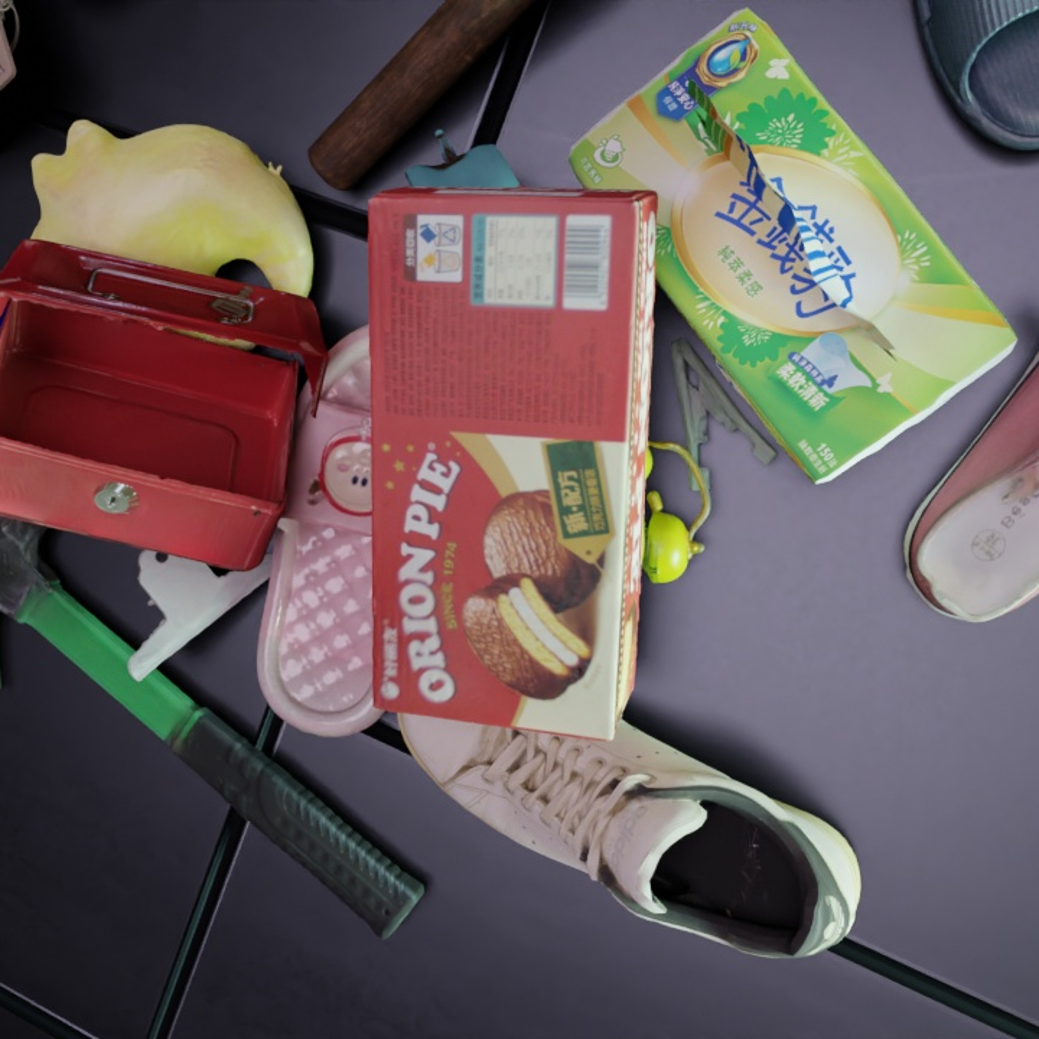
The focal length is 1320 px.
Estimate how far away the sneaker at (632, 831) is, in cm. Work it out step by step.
Opposite edges: (405, 714), (847, 932)
Actual span parallel to the image plane: about 23.5 cm
Span in pixels = sqrt((847 - 405)^2 + (932 - 714)^2) = 493 px
Depth = focal length * actual span / span in pixels = 1320 * 23.5 / 493 = 62.9 cm
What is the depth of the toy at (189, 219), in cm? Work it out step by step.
Opposite edges: (31, 166), (307, 224)
Actual span parallel to the image plane: about 15.2 cm
Span in pixels = sqrt((307 - 31)^2 + (224 - 166)^2) = 282 px
Depth = focal length * actual span / span in pixels = 1320 * 15.2 / 282 = 71.1 cm
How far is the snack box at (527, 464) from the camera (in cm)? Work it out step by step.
Opposite edges: (510, 187), (510, 727)
Actual span parallel to the image plane: about 23.9 cm
Span in pixels = 727 - 187 = 540 px
Depth = focal length * actual span / span in pixels = 1320 * 23.9 / 540 = 58.4 cm
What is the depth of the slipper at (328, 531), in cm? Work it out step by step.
Opposite edges: (335, 344), (351, 735)
Actual span parallel to the image plane: about 20.3 cm
Span in pixels = sqrt((351 - 335)^2 + (735 - 344)^2) = 391 px
Depth = focal length * actual span / span in pixels = 1320 * 20.3 / 391 = 68.5 cm
